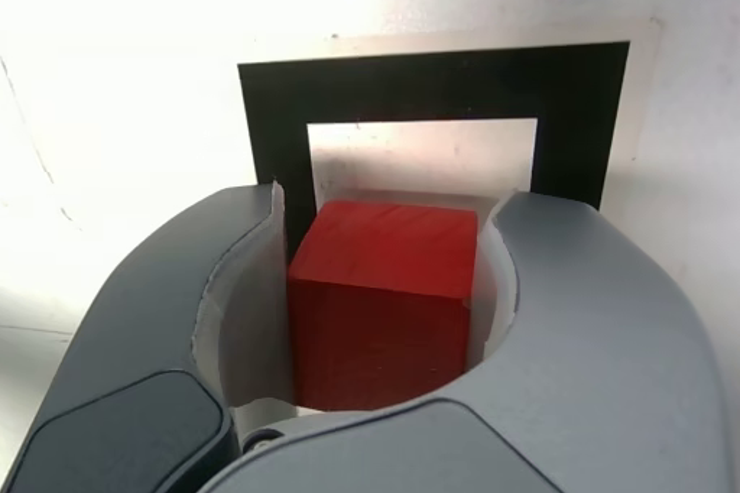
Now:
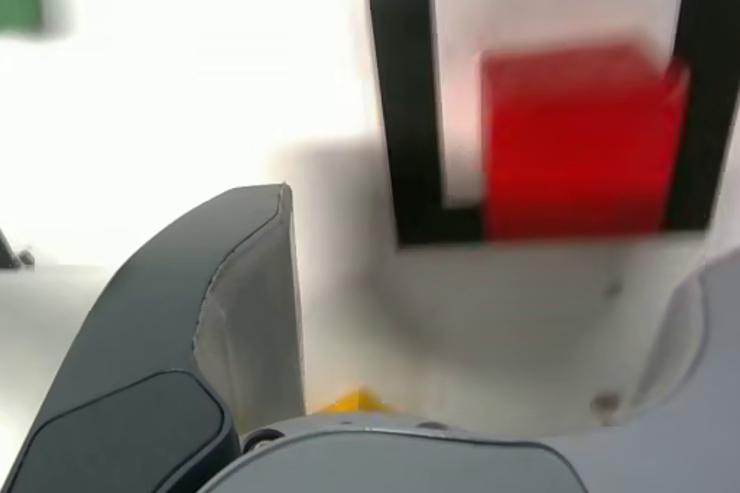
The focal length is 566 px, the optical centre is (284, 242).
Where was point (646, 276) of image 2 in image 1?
hidden
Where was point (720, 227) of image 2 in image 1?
hidden
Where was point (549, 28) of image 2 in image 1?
[414, 177]
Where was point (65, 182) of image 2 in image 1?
out of view
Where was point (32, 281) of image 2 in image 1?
out of view
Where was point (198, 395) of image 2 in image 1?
on the gripper
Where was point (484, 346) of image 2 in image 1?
hidden
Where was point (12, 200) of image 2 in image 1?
out of view
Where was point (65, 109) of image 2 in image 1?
out of view
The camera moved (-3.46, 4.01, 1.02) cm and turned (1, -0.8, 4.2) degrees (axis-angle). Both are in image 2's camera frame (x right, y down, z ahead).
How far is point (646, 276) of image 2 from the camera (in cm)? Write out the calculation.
In image 1: hidden, so can't triangulate
Depth by eye ~ 18.9 cm
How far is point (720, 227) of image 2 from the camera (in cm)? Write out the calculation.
In image 1: hidden, so can't triangulate
Depth by eye ~ 17.5 cm
